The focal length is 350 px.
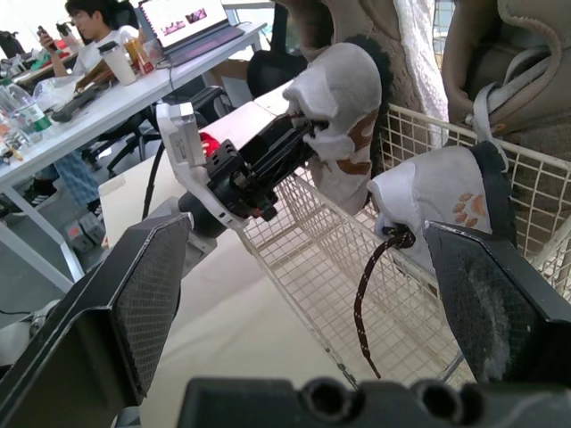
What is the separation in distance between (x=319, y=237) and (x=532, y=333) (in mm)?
367

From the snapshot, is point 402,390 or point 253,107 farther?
point 253,107

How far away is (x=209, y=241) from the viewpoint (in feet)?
1.01

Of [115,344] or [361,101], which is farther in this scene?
[361,101]

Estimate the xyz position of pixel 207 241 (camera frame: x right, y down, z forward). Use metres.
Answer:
(-0.068, 0.023, 0.308)

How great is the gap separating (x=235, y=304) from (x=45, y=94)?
1.66 meters

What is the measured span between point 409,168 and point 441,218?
2.9 cm

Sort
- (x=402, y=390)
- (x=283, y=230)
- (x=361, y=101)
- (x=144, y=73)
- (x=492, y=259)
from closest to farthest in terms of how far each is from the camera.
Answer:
(x=402, y=390) < (x=492, y=259) < (x=361, y=101) < (x=283, y=230) < (x=144, y=73)

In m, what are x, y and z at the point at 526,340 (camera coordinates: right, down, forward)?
(0.043, 0.022, 0.062)

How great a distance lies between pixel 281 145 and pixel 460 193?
5.57 inches

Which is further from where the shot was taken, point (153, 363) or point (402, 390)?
point (153, 363)

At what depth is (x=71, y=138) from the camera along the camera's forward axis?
1.23 metres

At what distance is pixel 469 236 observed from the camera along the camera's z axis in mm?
80

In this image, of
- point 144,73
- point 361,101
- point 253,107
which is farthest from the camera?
point 144,73

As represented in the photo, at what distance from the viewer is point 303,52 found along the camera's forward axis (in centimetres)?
29.3

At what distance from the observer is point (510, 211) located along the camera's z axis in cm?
16.6

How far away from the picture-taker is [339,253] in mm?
401

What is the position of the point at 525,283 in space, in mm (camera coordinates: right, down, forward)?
(45, 13, 65)

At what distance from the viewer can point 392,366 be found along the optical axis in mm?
300

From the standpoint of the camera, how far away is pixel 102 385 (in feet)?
0.21

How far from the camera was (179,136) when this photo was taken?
0.25 m

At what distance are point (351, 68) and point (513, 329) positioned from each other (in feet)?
0.65
